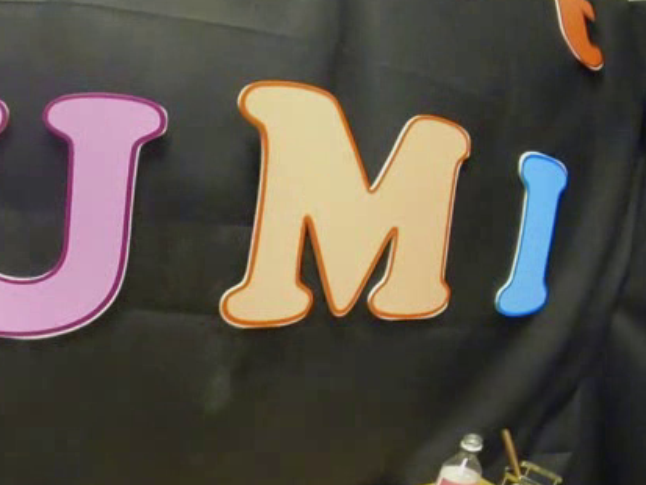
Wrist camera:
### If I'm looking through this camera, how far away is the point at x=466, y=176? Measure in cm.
roughly 70.1 cm

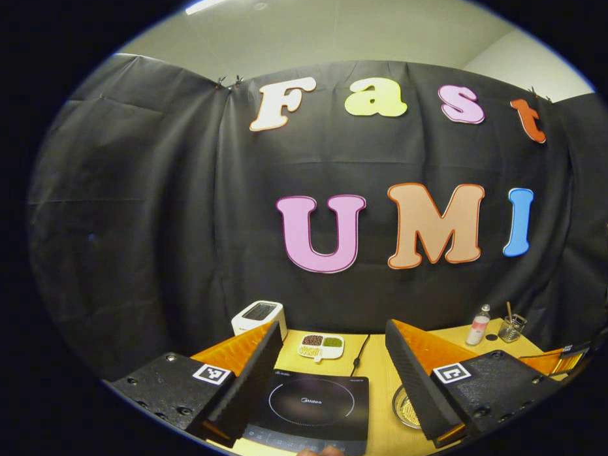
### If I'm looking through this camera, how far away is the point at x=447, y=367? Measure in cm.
roughly 5.6 cm

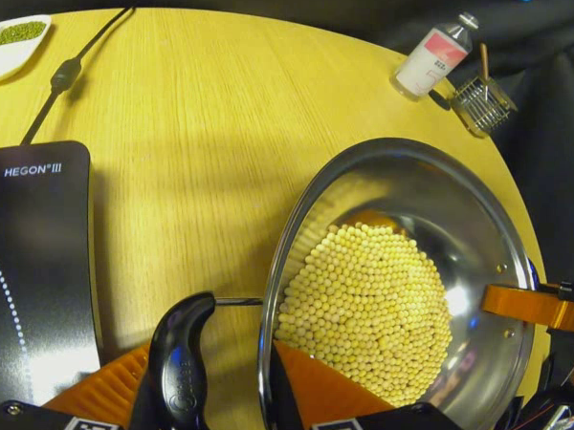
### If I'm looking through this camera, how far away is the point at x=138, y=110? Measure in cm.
roughly 21.2 cm

